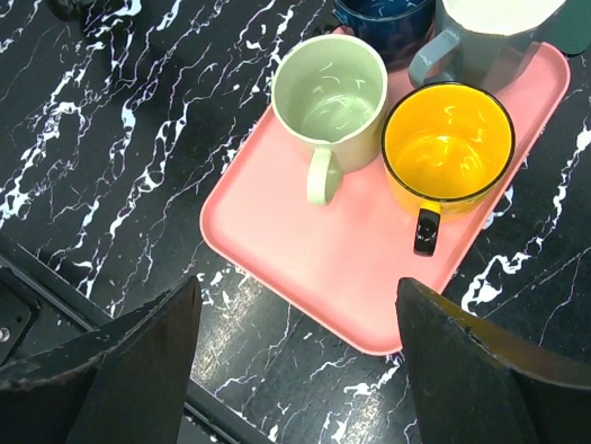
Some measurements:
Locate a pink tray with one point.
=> (321,272)
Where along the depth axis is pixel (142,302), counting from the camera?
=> About 42.0 cm from the camera.
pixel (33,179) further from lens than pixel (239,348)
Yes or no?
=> Yes.
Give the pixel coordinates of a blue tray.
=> The camera can't see the blue tray from here.
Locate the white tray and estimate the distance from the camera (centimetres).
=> No white tray in view, so I can't say.
